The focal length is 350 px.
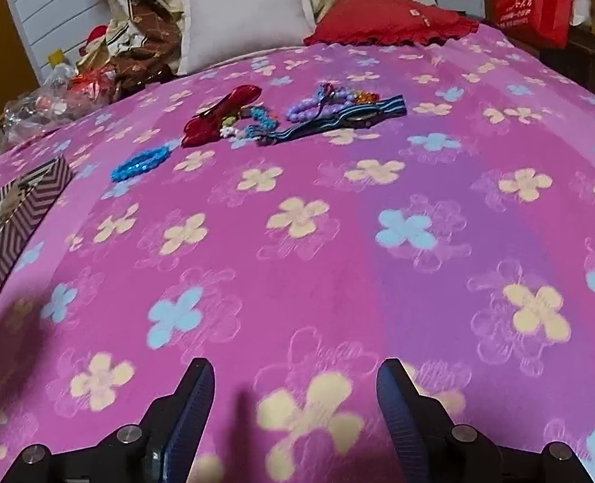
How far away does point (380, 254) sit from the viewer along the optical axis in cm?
19.0

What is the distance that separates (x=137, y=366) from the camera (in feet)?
0.531

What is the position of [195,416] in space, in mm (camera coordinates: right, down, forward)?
(-30, 51, 88)

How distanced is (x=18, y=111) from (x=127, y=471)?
118.0 centimetres

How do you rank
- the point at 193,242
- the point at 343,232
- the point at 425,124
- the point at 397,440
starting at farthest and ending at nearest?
the point at 425,124 → the point at 193,242 → the point at 343,232 → the point at 397,440

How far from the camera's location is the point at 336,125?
32.0 cm

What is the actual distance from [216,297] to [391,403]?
12.1 cm

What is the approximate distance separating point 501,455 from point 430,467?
0.70 inches

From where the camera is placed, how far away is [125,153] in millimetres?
406

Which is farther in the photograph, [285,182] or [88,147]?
[88,147]

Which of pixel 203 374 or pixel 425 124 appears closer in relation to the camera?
pixel 203 374

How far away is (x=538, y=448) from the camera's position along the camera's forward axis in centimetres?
9.4

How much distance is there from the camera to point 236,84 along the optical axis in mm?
530

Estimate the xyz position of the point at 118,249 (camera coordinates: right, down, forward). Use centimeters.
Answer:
(-14.1, 0.3, 24.6)

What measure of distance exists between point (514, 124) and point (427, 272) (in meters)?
0.236

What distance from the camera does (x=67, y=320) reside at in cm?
19.8

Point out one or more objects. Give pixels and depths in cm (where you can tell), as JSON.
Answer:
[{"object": "red bag", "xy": [533, 5]}, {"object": "blue bracelet", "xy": [141, 163]}, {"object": "red cushion", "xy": [390, 19], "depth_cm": 62.1}, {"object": "blue band", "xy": [331, 111]}, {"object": "white pillow", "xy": [248, 19], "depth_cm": 84.2}, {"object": "red bow", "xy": [222, 114], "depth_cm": 37.8}]

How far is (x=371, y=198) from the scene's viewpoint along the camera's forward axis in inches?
9.05
